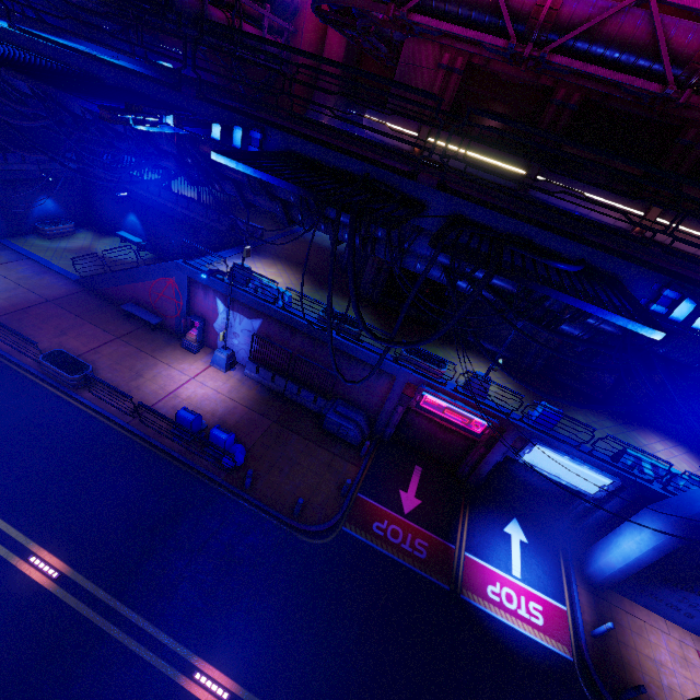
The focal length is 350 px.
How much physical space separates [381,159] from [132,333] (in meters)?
17.4

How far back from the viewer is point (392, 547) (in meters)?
14.2

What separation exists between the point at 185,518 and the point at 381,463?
29.3 ft

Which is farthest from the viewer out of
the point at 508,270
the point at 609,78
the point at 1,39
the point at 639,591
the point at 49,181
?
the point at 49,181

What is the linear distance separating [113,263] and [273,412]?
17253 millimetres

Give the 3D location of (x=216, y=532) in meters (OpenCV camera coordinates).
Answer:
(-4.93, 6.69, 12.87)

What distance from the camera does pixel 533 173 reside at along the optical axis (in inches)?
594

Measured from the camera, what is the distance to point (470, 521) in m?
16.3

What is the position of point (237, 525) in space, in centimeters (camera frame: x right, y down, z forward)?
(-425, 665, 1326)

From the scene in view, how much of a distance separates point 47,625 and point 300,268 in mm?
18864

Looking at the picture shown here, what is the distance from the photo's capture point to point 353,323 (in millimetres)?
17328

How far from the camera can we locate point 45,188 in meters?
24.3

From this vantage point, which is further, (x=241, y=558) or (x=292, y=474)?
(x=292, y=474)

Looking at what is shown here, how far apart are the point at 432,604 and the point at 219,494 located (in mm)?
9094

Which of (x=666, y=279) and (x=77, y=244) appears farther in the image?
(x=77, y=244)

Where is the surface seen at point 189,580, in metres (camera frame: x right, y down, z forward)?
(-5.26, 7.55, 11.48)

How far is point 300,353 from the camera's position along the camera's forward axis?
18172 millimetres

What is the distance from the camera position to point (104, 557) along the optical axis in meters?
11.3

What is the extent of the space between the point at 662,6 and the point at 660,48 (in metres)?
4.45

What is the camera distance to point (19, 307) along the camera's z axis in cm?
1886

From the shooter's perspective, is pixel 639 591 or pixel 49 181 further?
pixel 49 181

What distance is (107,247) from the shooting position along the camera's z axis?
2614 cm

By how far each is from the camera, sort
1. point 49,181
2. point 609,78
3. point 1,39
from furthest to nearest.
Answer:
1. point 49,181
2. point 609,78
3. point 1,39
